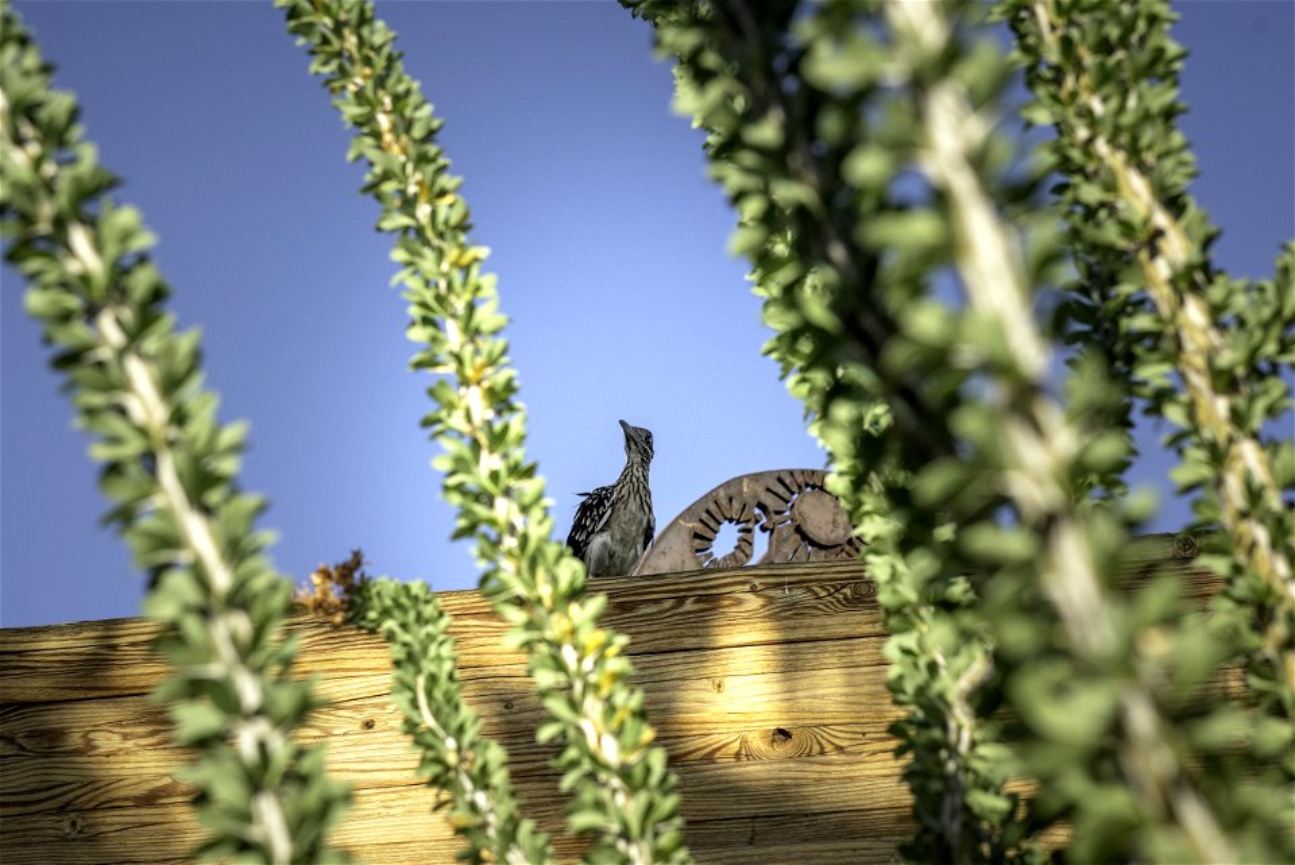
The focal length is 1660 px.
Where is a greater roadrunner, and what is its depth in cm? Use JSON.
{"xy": [617, 513], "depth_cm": 286.4}
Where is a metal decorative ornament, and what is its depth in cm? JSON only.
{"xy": [752, 512], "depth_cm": 248.3}
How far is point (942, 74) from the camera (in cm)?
114.3
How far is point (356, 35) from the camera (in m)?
1.427
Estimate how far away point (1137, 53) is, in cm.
136.4
